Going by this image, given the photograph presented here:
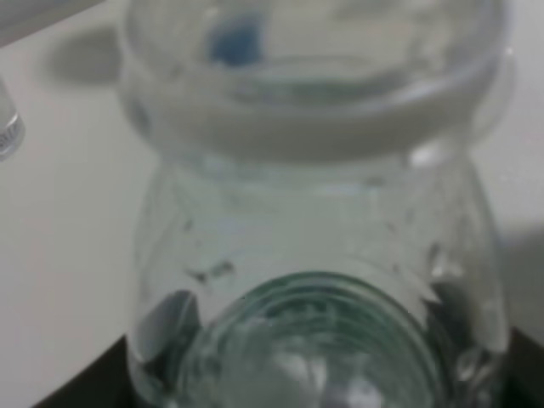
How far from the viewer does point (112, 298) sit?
18.1 cm

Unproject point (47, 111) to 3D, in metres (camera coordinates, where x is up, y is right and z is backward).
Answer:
(0.047, -0.118, -0.275)

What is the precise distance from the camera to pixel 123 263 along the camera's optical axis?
0.194 meters

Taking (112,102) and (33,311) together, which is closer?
(33,311)

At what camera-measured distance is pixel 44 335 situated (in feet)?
0.556

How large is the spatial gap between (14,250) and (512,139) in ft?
0.727

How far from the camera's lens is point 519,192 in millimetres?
217

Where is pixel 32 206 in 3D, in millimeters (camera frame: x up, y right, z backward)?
(-2, -99, -218)

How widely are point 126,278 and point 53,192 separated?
0.205 ft

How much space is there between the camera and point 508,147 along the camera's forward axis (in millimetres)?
241

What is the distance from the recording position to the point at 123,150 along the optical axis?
248mm

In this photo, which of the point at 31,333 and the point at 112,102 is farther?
the point at 112,102

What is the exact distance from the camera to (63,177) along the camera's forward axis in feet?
0.762

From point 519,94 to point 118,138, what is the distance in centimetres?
20.9

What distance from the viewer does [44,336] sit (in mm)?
169

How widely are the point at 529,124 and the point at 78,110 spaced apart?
0.229 m

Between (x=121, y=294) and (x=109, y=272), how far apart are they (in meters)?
0.012

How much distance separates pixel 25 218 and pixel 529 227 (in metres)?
0.200

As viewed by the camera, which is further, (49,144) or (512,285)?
(49,144)

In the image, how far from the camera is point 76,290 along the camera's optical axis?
18.3cm

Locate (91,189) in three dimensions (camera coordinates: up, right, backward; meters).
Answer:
(0.005, -0.078, -0.225)
